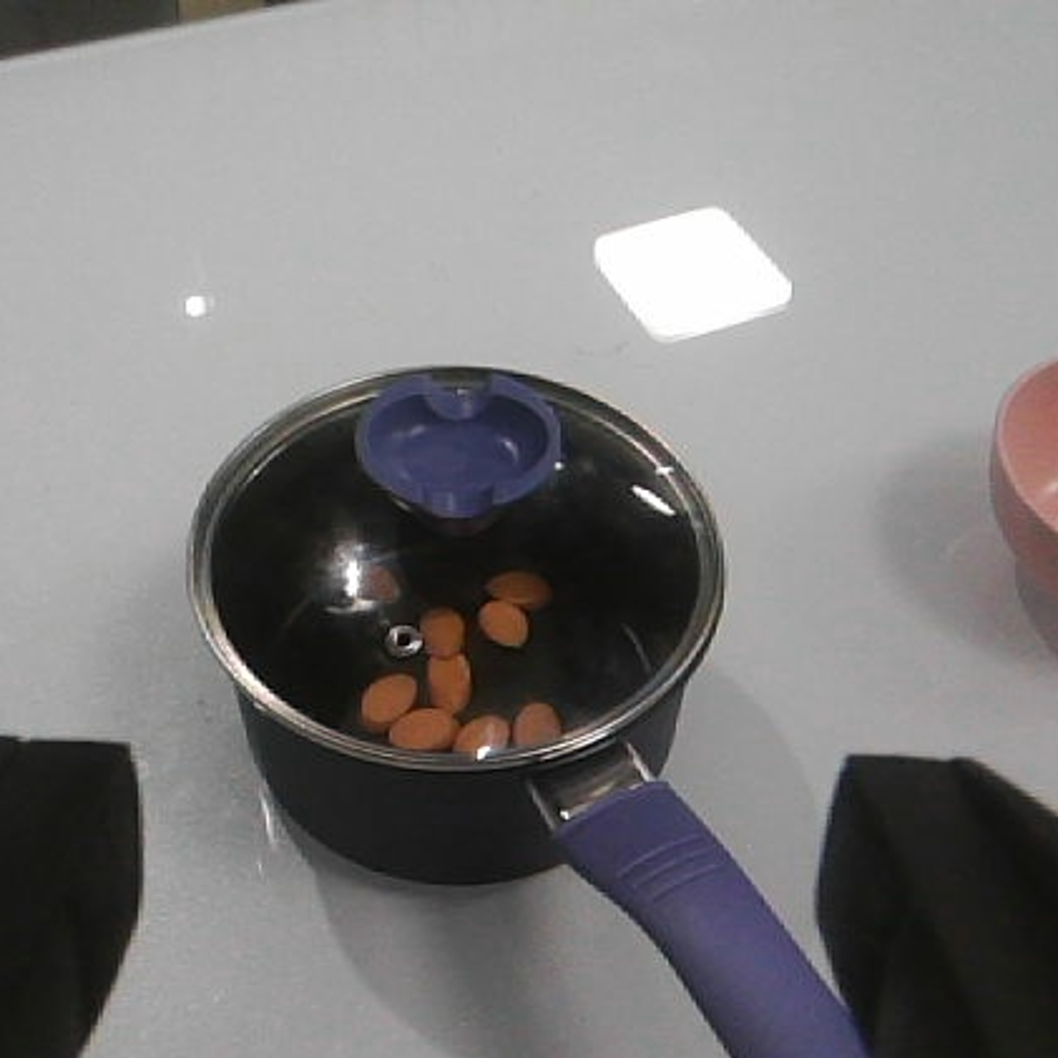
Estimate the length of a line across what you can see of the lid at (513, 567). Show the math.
Physical size ~ 16.6 cm
Edge pixels: (192, 567), (719, 567)
Apparent size = 719 - 192 = 527 px
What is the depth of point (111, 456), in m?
0.547
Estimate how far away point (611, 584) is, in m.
0.449
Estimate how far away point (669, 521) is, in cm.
40.9
